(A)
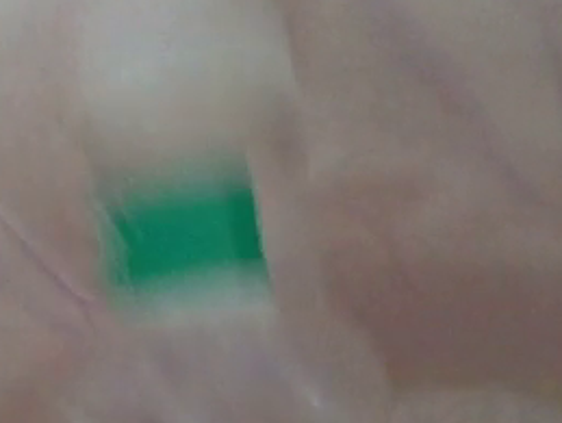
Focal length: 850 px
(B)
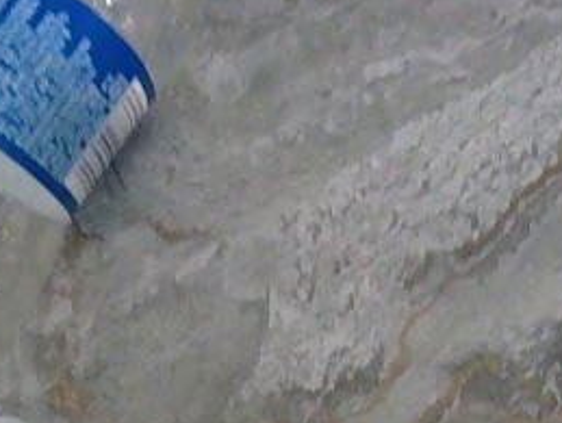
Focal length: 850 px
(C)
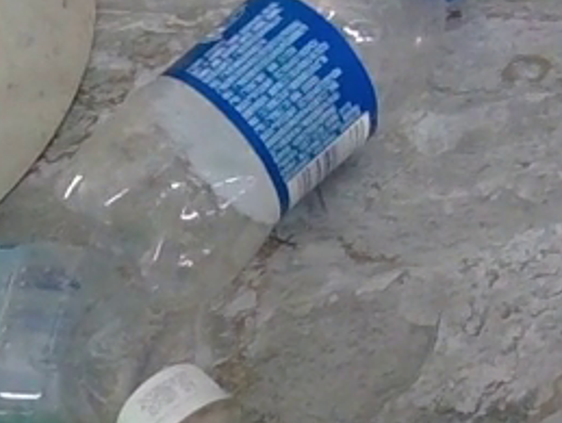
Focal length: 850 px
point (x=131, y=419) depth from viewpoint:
0.214 metres.
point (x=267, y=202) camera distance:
0.248 metres.
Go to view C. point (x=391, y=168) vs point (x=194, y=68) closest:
Point (x=194, y=68).
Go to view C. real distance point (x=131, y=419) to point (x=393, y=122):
0.137 metres.
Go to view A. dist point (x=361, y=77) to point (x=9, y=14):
0.082 metres.
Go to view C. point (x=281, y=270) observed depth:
0.274 metres.
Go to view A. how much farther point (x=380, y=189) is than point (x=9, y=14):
0.074 metres.
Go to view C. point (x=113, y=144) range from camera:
0.236 metres.
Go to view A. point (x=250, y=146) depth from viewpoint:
0.221 metres.
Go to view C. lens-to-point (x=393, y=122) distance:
0.294 metres.
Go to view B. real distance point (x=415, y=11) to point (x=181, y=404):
0.123 metres.
